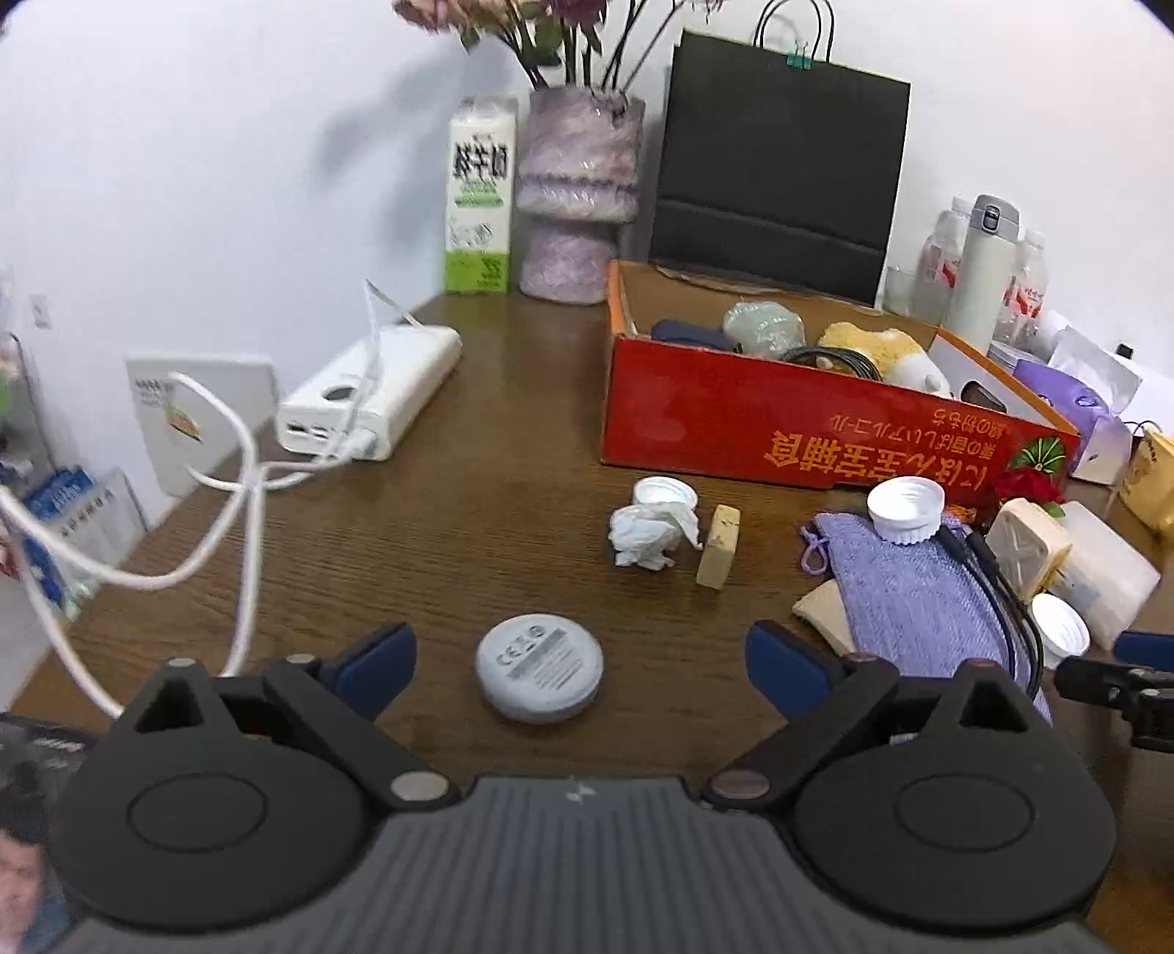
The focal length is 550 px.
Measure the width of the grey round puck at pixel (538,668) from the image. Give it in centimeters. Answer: 4.0 centimetres
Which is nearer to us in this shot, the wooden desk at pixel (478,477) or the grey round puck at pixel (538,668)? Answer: the grey round puck
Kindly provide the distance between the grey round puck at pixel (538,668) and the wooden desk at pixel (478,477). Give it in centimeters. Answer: 12.7 centimetres
